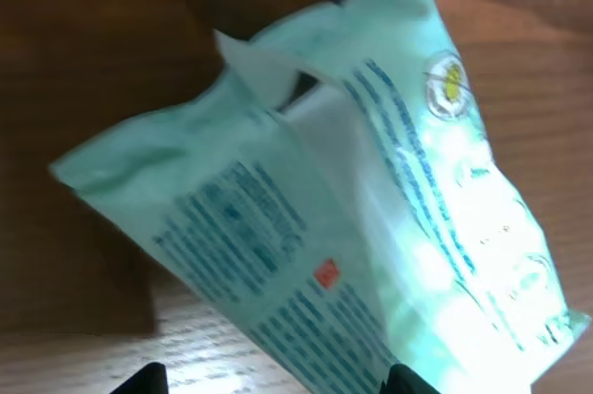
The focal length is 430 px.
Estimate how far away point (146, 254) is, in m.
0.104
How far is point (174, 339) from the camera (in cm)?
11.1
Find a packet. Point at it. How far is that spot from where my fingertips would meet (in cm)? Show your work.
Where the fingertips would meet: at (268, 388), depth ≈ 9.5 cm
Packet: at (320, 201), depth ≈ 8.3 cm
Ahead = object depth − fingertip depth = 8.3 − 9.5 = -1.2 cm
Right of the fingertips ≈ 1.0 cm
Down from the fingertips ≈ -4.1 cm
Straight-line distance = √(ahead² + right² + down²) = √((-1.2)² + 1.0² + (-4.1)²) = 4.4 cm
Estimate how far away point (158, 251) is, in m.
0.083
